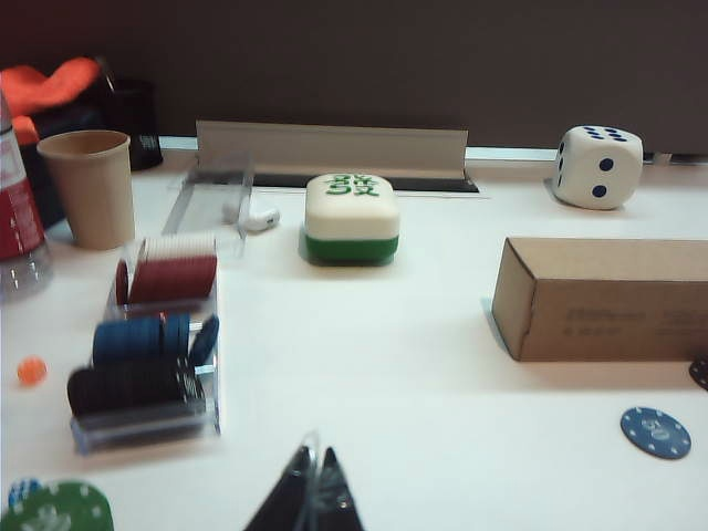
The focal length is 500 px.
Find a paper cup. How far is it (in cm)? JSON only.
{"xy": [94, 186], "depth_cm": 44.3}
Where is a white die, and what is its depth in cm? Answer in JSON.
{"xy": [599, 166], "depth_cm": 58.4}
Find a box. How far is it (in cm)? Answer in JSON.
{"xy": [603, 299], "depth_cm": 33.5}
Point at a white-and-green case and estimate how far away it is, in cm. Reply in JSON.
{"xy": [352, 217], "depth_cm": 44.0}
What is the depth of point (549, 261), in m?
0.35
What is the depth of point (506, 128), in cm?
73.9
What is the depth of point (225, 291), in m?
0.42
